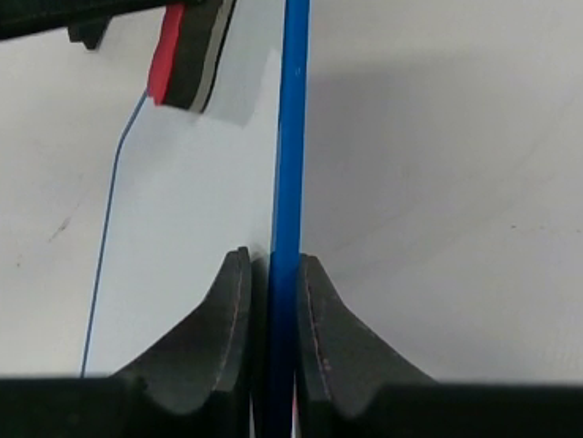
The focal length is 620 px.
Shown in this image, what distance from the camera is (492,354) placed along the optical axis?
288 mm

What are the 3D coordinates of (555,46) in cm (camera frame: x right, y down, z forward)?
(13.9, -9.1, 32.3)

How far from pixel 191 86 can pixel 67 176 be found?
282 mm

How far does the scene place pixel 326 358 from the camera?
0.276 feet

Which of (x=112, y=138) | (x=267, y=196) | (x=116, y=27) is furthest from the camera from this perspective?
(x=116, y=27)

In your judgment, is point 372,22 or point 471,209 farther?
point 372,22

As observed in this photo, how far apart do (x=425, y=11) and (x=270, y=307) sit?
29.7 cm

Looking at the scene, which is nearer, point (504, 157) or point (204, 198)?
point (204, 198)

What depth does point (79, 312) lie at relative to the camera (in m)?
0.412

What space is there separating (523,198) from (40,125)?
384 millimetres

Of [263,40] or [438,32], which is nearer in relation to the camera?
[263,40]

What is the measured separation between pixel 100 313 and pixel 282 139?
297 mm

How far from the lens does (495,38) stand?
340 millimetres

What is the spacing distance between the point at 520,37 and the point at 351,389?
0.311 meters

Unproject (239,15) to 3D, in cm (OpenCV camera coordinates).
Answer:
(-1.8, -6.9, 20.7)

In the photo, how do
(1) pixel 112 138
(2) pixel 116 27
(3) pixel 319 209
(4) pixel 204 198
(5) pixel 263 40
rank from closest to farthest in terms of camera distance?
(5) pixel 263 40, (4) pixel 204 198, (3) pixel 319 209, (1) pixel 112 138, (2) pixel 116 27

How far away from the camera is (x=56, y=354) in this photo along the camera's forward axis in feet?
1.343

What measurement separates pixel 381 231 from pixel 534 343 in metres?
0.095

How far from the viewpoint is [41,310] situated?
1.410 feet

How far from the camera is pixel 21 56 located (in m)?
0.551

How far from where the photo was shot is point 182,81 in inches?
8.54

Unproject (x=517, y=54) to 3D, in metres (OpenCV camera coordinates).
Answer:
(0.122, -0.089, 0.331)

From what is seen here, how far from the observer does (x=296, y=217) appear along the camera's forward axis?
0.135 m
